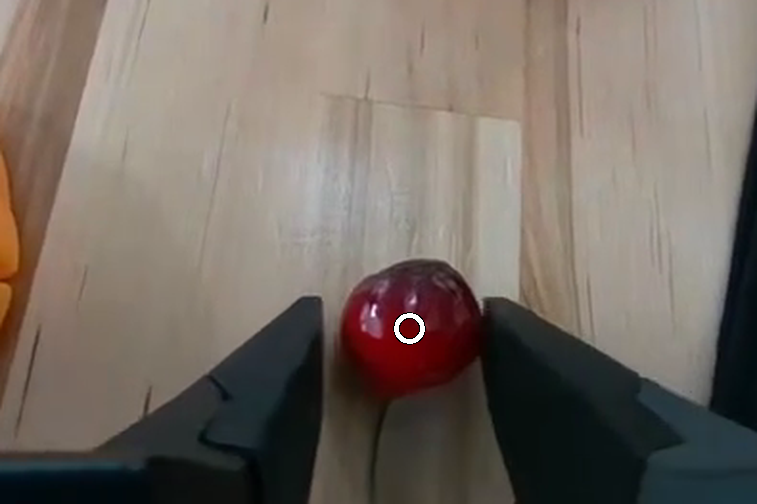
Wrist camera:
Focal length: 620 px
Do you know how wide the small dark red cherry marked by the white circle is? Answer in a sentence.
The small dark red cherry marked by the white circle has a width of 0.9 inches.

